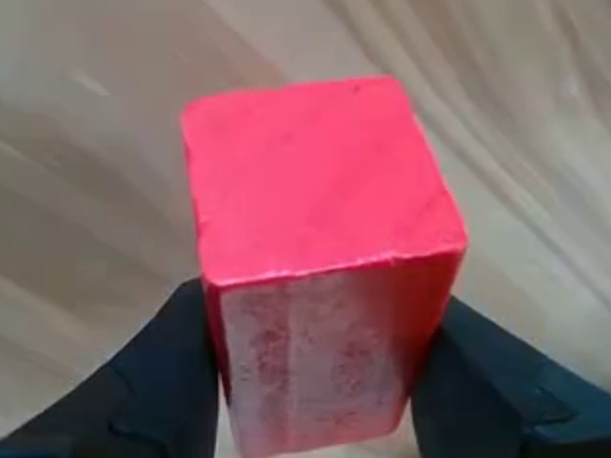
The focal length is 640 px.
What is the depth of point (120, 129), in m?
0.12
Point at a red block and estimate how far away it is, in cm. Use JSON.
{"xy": [328, 225], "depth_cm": 7.1}
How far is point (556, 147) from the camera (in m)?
0.15
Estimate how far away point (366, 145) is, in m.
0.08
